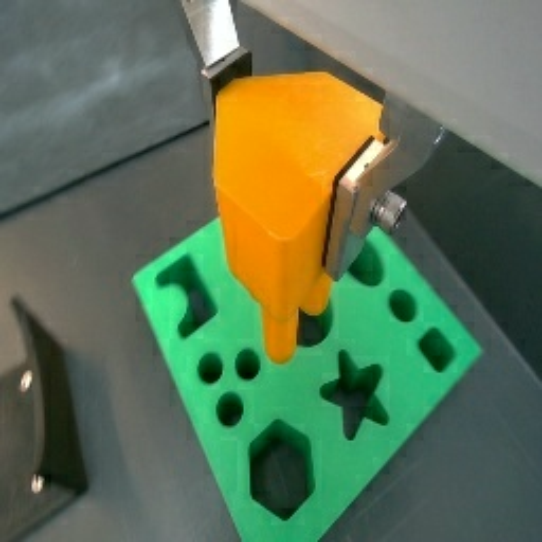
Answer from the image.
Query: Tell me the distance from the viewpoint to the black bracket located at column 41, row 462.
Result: 23.1 cm
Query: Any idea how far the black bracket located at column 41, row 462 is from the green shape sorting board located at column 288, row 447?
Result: 19.4 cm
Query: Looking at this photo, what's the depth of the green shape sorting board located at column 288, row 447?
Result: 30.1 cm
